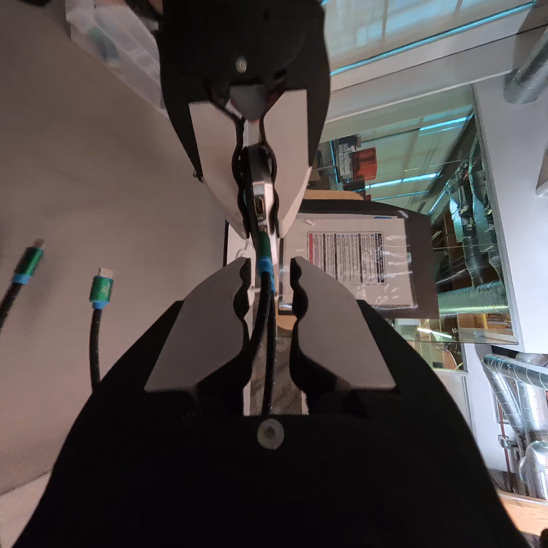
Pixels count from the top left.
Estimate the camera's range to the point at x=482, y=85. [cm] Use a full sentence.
The point at x=482, y=85 has a depth from the camera of 256.5 cm.

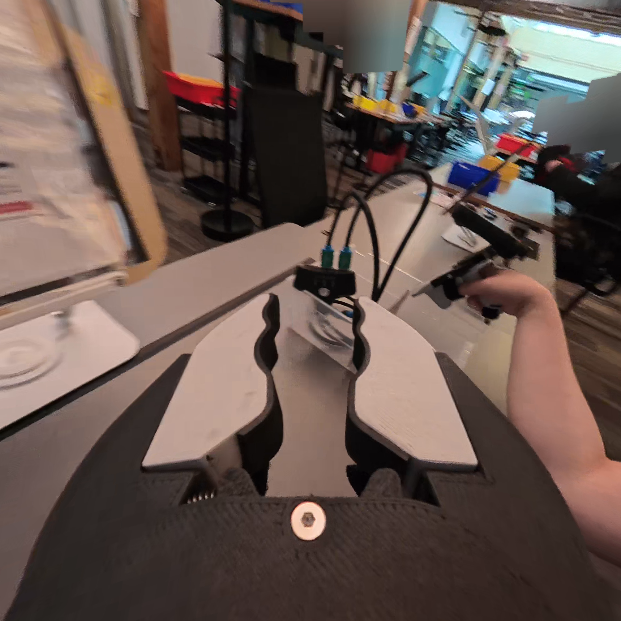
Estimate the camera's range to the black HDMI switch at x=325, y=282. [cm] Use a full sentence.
The black HDMI switch at x=325, y=282 has a depth from the camera of 44.2 cm.

